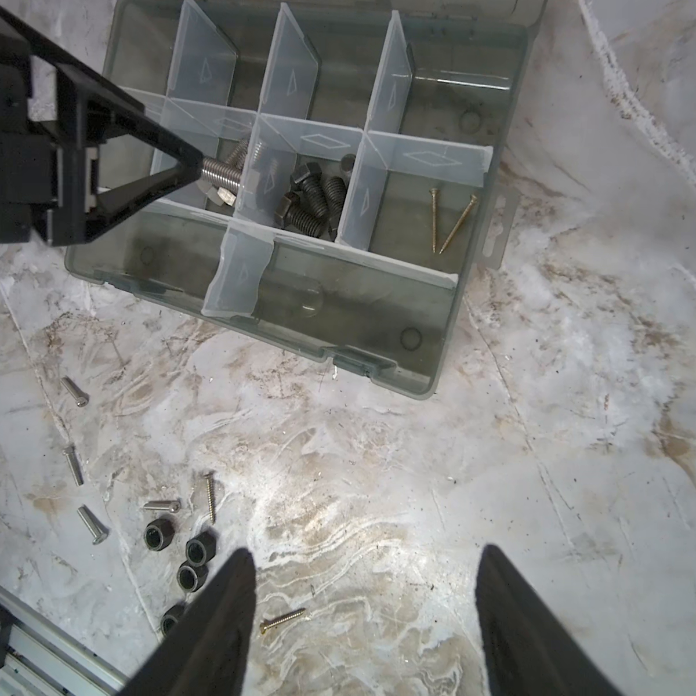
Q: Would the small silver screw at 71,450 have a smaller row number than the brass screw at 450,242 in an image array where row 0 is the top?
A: no
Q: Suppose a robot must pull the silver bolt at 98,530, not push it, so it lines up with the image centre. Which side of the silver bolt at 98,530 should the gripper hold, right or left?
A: right
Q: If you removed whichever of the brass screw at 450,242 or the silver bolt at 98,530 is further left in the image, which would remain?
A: the brass screw
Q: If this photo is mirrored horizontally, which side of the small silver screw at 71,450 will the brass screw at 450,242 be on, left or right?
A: left
